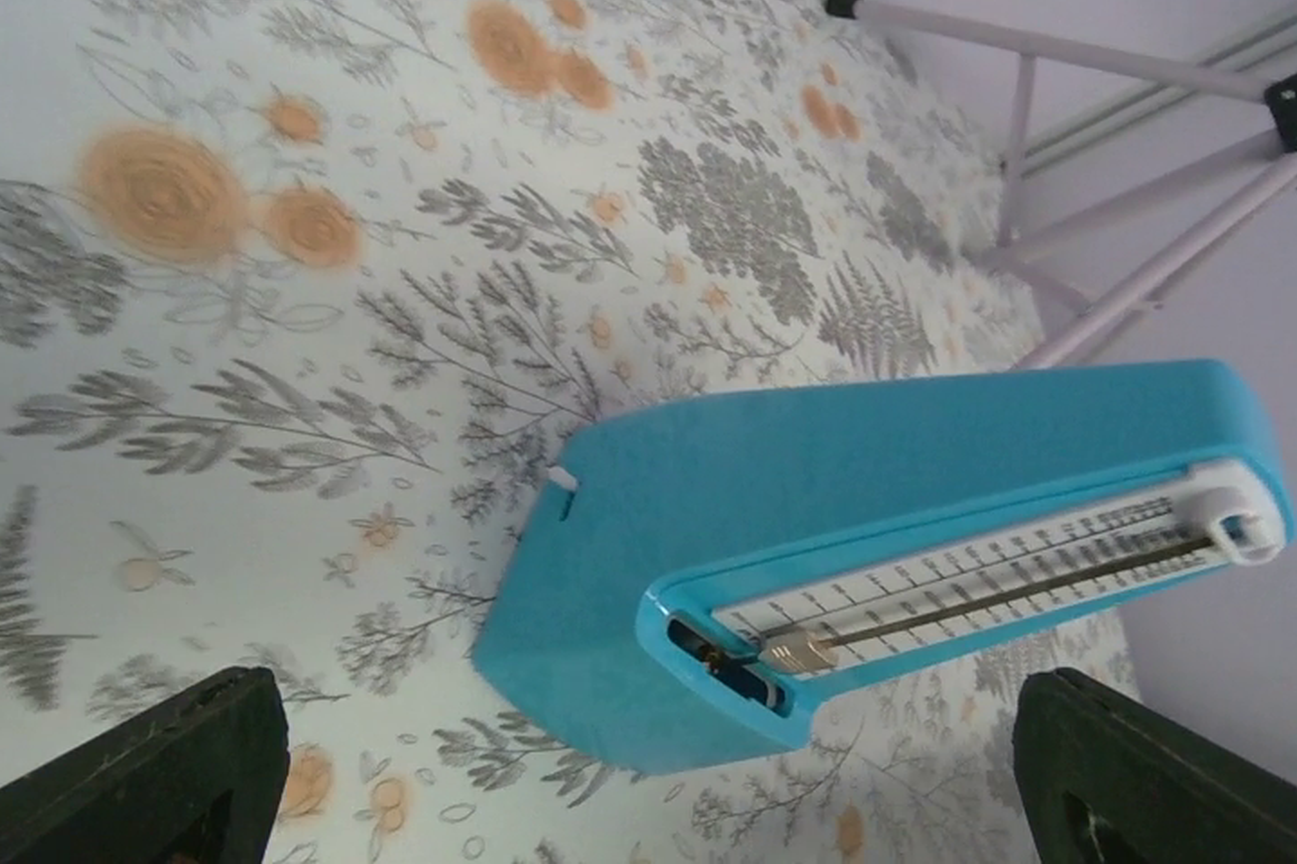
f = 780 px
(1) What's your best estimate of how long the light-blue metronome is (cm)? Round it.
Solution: 20 centimetres
